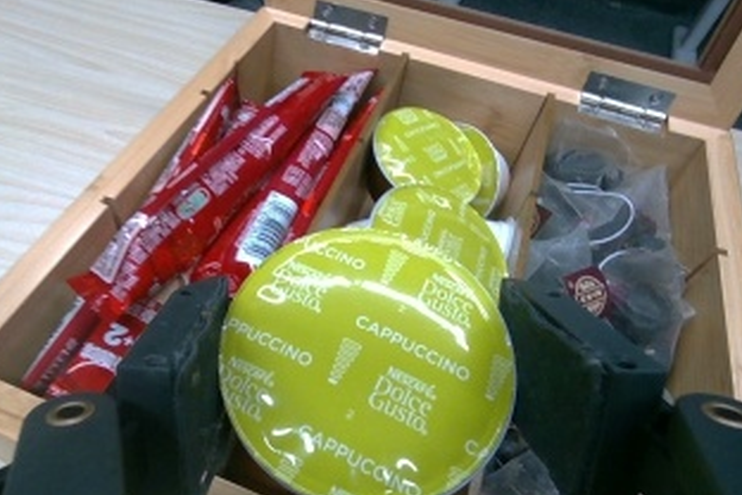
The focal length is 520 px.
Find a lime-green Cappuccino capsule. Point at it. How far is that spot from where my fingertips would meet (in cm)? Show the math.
Where the fingertips would meet: pixel (358, 310), depth ≈ 11.2 cm
Lime-green Cappuccino capsule: pixel (365, 365), depth ≈ 7.7 cm
Forward = object depth - fingertip depth = 7.7 - 11.2 = -3.5 cm
Right of the fingertips ≈ -0.2 cm
Down from the fingertips ≈ 0.6 cm
Straight-line distance = √(forward² + right² + down²) = √((-3.5)² + (-0.2)² + 0.6²) = 3.6 cm
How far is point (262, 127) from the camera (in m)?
0.198
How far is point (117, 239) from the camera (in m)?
0.158
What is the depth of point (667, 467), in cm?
6.4
